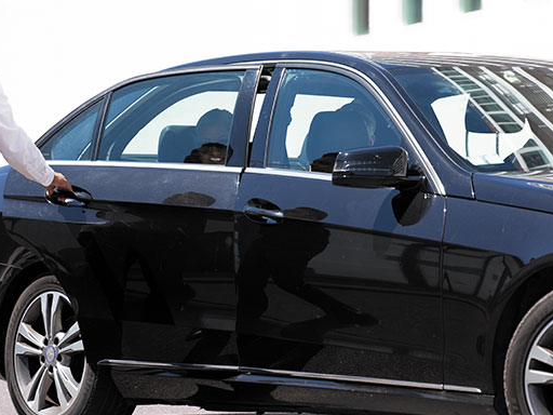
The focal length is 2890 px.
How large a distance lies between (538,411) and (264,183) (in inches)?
89.4

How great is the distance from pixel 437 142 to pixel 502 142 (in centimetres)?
24

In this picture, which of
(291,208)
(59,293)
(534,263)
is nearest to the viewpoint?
(534,263)

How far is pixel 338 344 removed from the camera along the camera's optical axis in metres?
10.0

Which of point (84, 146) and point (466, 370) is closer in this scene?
point (466, 370)

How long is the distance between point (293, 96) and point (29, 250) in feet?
6.01

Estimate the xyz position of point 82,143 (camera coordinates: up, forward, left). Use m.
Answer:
(0.29, 12.87, 0.86)

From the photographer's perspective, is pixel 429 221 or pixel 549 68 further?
pixel 549 68

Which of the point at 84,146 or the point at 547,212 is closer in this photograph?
the point at 547,212

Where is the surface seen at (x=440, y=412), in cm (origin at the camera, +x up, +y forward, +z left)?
(-67, 944, -53)

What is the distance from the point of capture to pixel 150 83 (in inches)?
497

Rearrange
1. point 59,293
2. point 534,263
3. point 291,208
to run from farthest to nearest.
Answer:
1. point 59,293
2. point 291,208
3. point 534,263

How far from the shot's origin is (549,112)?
10.4 meters

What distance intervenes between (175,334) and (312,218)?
51.0 inches

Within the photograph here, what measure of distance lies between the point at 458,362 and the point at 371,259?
627 mm

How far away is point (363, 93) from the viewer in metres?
10.7

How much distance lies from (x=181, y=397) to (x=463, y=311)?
8.13ft

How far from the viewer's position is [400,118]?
10196 millimetres

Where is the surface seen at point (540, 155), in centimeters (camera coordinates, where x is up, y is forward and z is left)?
(18, 989, -90)

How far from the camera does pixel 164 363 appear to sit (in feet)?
37.5

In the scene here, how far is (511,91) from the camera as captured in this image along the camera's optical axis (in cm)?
1053

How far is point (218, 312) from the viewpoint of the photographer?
10898mm

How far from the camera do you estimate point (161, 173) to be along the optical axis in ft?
38.4
